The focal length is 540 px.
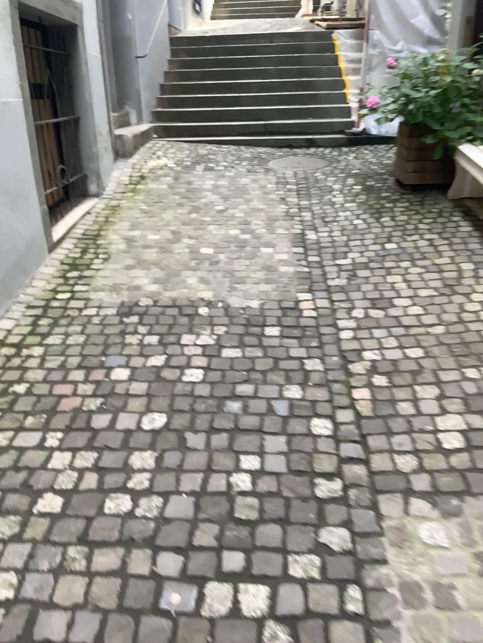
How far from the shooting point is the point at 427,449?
78.8 inches

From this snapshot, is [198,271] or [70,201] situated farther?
[70,201]

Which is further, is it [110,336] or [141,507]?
[110,336]

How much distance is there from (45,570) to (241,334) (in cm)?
147

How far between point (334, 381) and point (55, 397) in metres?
1.22

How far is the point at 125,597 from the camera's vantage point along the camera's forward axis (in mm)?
1507

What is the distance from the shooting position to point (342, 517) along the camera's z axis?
5.81ft

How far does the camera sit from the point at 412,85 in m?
4.36

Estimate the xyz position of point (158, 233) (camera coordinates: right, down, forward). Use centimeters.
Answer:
(-62, -62, 409)

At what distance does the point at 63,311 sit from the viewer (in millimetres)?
2992

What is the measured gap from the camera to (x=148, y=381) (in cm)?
241

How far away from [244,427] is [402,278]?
1604 millimetres

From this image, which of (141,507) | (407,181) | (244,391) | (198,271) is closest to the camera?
(141,507)

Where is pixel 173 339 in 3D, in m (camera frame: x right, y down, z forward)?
(-0.34, 0.12, 2.72)

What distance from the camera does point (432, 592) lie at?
1.53m

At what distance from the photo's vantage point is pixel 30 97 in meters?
3.88

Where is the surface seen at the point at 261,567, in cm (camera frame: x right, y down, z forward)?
(6, 75, 159)

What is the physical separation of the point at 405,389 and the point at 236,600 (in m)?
1.19

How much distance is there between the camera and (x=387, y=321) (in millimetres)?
2836

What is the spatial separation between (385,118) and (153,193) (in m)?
2.13

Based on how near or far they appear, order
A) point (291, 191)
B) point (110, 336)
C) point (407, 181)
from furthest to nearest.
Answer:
point (291, 191) > point (407, 181) > point (110, 336)

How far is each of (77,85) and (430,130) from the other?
9.38 feet

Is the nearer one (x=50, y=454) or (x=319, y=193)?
(x=50, y=454)
